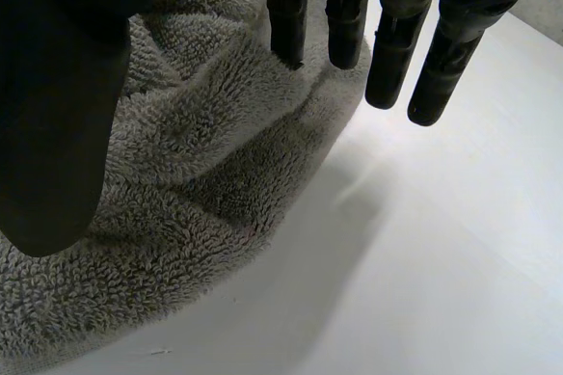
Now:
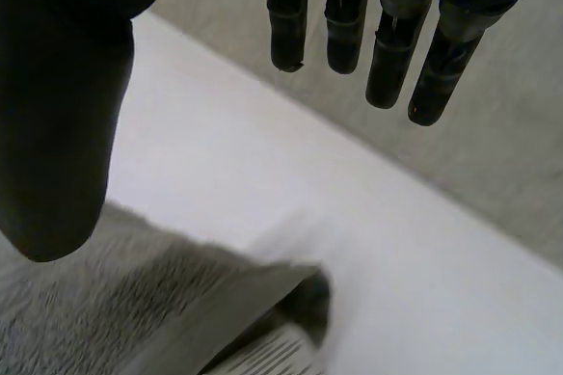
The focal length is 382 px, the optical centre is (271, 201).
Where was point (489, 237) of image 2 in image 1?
[548, 45]
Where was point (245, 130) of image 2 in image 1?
out of view
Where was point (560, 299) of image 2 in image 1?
out of view
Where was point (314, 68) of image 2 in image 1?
out of view
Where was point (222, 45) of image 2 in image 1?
out of view
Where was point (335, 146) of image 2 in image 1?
out of view
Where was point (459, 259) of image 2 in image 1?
[519, 51]
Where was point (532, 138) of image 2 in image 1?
out of view
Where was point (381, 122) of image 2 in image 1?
out of view
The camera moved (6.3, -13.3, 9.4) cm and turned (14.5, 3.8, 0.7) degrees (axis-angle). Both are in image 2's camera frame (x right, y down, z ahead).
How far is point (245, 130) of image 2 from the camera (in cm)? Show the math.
In image 1: out of view, so can't triangulate
Depth ≈ 49.4 cm
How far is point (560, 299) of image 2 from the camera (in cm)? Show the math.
In image 1: out of view, so can't triangulate
Depth ≈ 45.7 cm
